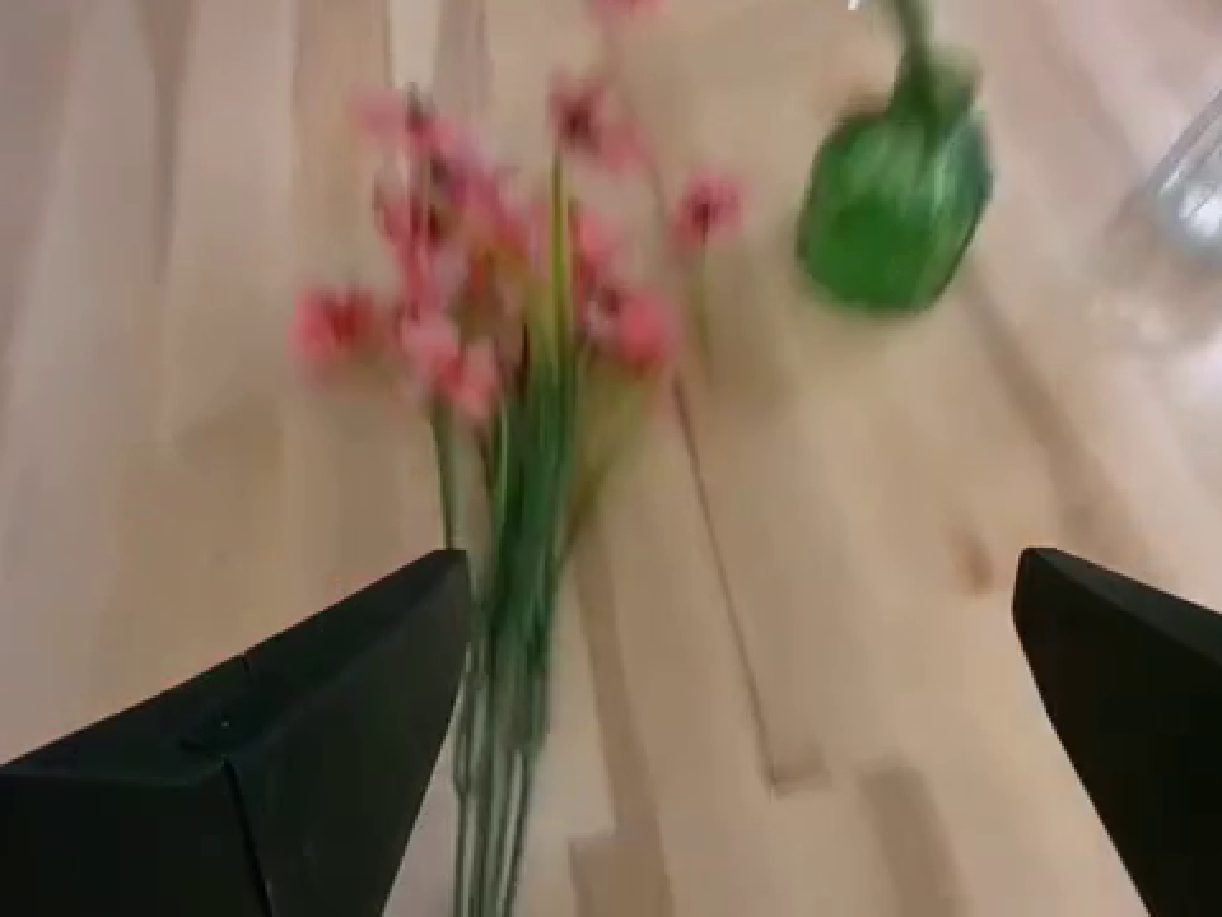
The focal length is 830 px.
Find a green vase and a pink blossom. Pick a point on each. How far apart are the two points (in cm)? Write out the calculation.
Green vase: pixel (902, 179), depth ≈ 27.5 cm
Pink blossom: pixel (596, 136), depth ≈ 36.3 cm
Gap in the image plane ≈ 12.1 cm
Depth gap = 36.3 - 27.5 = 8.8 cm
Straight-line distance = √(gap in the image plane² + depth gap²) = √(12.1² + 8.8²) = 15.0 cm
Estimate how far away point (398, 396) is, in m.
0.293
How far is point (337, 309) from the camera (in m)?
0.306
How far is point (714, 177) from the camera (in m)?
0.353
